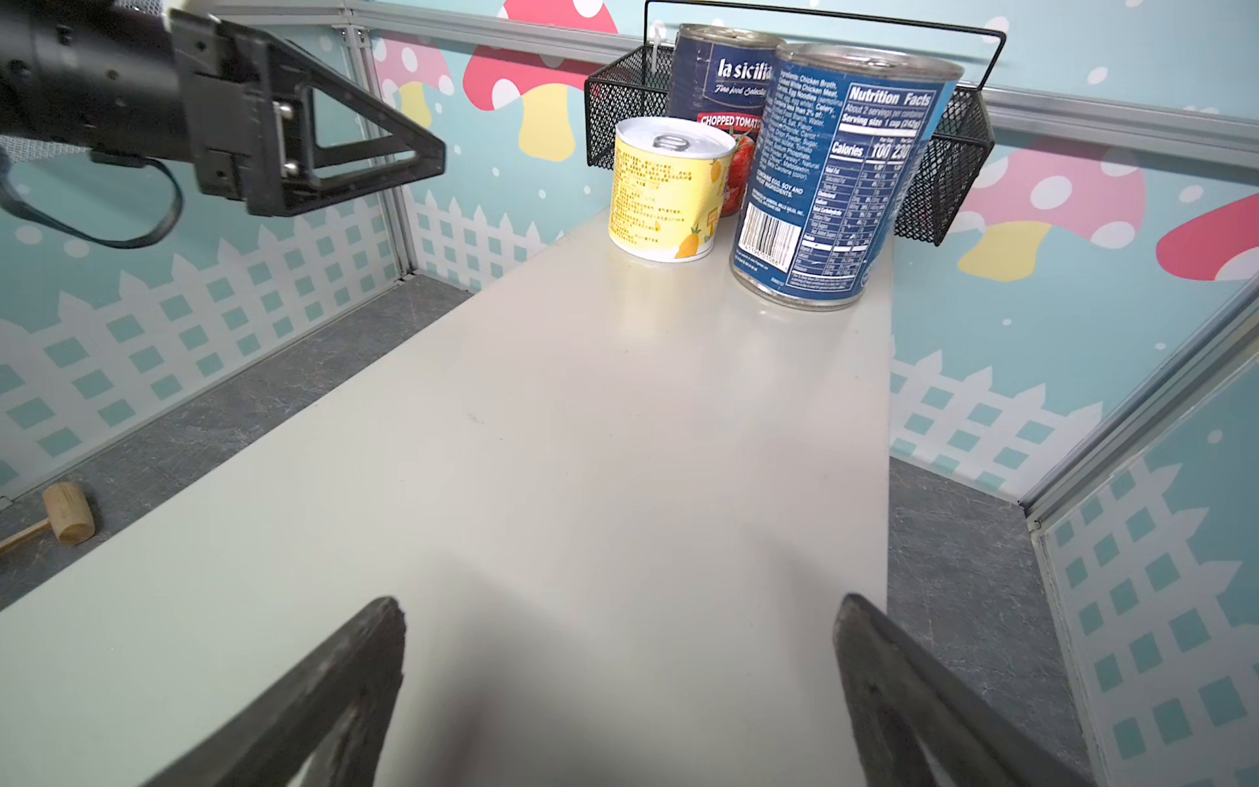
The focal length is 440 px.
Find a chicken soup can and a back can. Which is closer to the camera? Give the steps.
Chicken soup can: pixel (854, 105), depth: about 19.5 cm
Back can: pixel (723, 61), depth: about 28.6 cm
Compare the depths: 19.5 < 28.6
Closer to the camera: chicken soup can
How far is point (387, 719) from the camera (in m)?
0.09
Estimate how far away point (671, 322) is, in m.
0.24
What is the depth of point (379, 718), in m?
0.09
